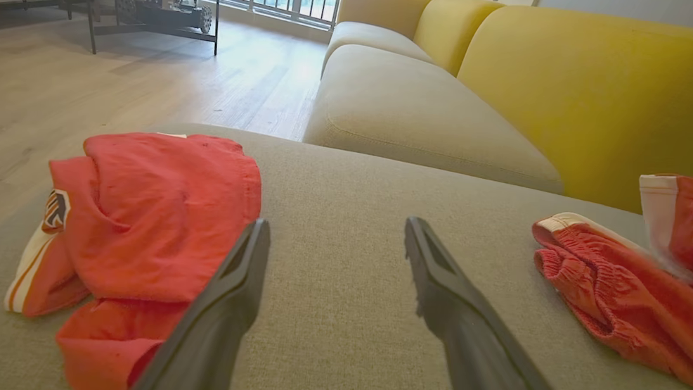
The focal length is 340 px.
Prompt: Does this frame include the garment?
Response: Yes

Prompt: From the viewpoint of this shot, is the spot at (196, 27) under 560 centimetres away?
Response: Yes

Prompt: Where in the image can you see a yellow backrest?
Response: (587, 86)

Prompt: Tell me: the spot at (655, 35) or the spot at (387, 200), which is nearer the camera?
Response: The spot at (387, 200)

